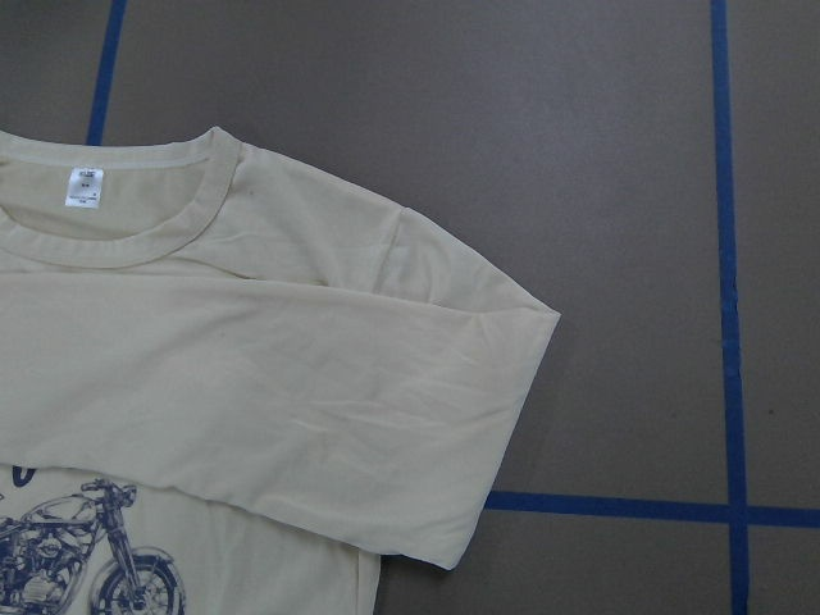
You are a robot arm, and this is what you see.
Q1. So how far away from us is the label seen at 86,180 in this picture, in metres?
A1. 0.375

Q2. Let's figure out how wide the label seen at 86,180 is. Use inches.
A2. 0.8

